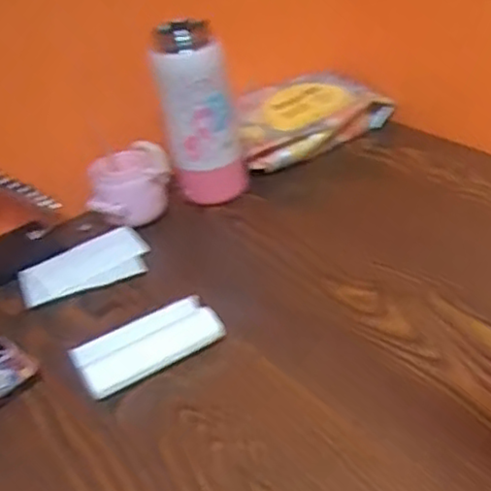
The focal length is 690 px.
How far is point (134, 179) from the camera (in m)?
0.658
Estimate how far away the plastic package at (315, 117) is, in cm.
77.5
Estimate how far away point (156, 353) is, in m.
0.528
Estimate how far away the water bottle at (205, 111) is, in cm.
66.2
